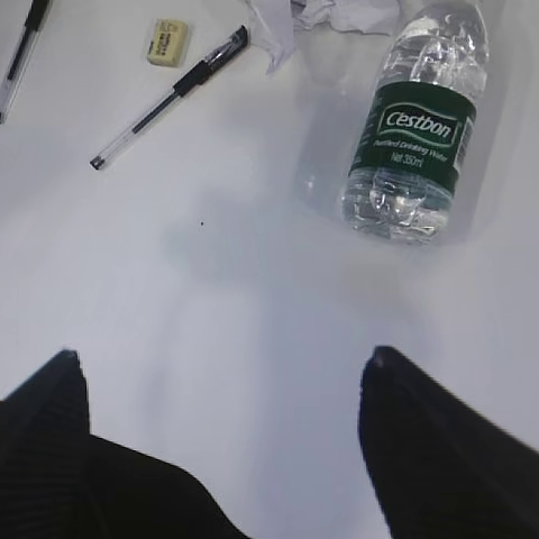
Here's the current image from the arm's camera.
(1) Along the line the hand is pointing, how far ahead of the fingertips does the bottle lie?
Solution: 20.5 cm
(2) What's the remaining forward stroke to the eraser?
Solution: 33.7 cm
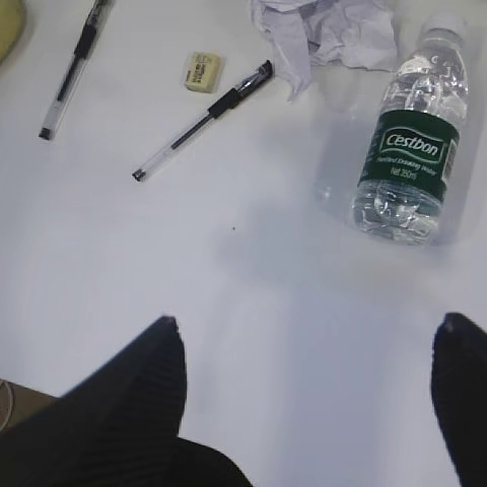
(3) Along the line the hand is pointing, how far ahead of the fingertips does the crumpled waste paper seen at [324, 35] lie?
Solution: 35.0 cm
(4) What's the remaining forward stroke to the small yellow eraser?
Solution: 34.4 cm
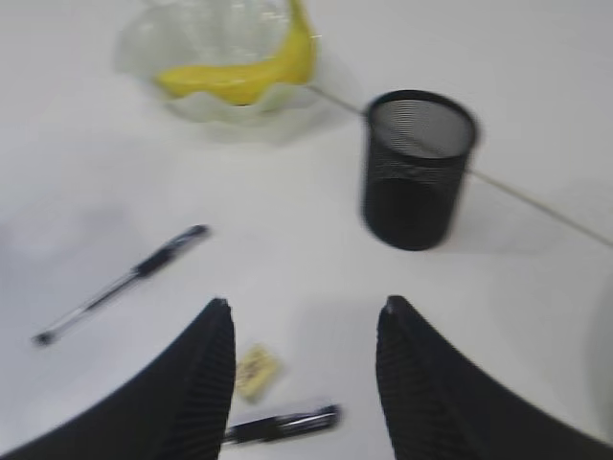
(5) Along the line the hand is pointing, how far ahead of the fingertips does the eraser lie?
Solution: 14.0 cm
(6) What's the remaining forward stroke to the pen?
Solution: 11.2 cm
